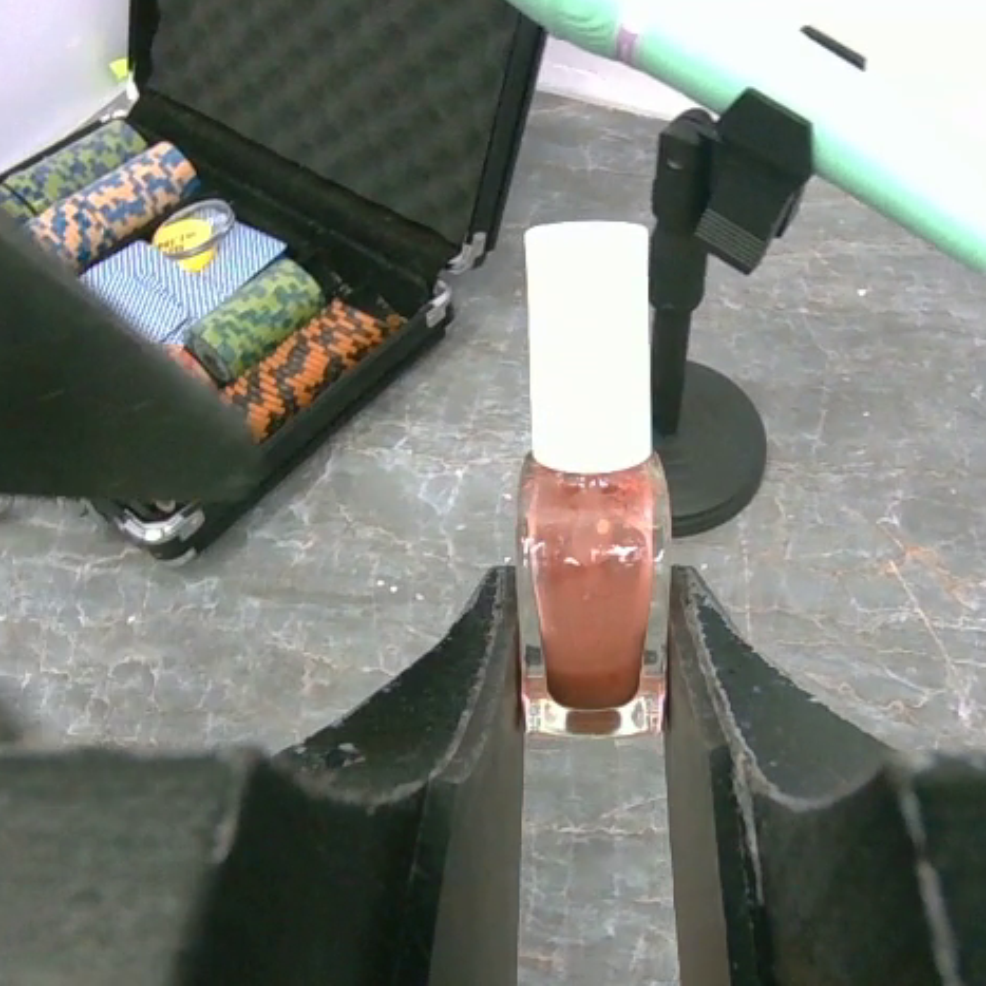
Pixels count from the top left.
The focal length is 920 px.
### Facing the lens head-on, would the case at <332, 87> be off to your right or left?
right

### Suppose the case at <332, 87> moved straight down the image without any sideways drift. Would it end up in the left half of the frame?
yes

